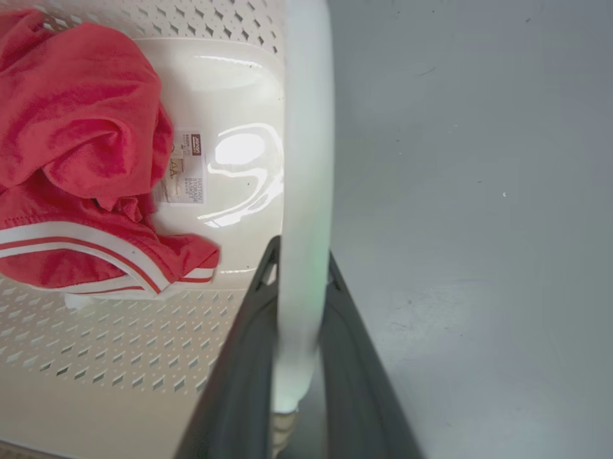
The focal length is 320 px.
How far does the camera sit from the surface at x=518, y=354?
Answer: The depth is 236 mm.
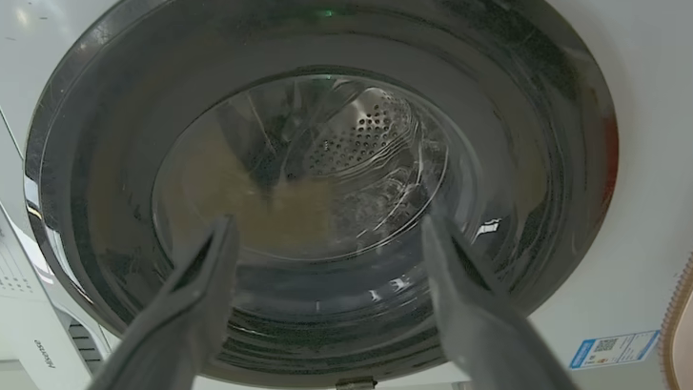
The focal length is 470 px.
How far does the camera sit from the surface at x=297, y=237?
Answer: The depth is 512 mm.
